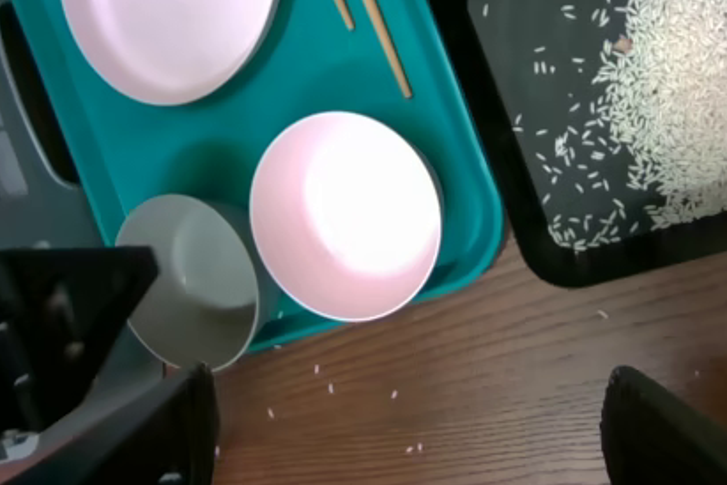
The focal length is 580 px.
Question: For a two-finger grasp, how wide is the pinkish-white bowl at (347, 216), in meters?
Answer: 0.114m or so.

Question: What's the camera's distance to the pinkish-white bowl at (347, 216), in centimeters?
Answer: Looks like 36.7cm.

